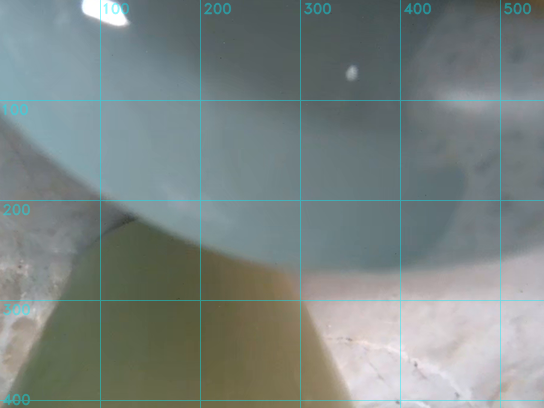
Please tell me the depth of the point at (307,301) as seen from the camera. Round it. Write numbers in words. Five inches
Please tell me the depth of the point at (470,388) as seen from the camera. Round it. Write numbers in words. Seven inches
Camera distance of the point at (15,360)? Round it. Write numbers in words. Five inches
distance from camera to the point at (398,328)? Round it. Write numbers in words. Six inches
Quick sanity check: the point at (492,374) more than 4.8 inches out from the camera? Yes
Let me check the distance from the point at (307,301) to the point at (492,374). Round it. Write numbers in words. Three inches
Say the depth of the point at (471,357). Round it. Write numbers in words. Six inches
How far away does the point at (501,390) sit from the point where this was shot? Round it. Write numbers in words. Seven inches
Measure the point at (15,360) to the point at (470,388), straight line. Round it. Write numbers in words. Seven inches
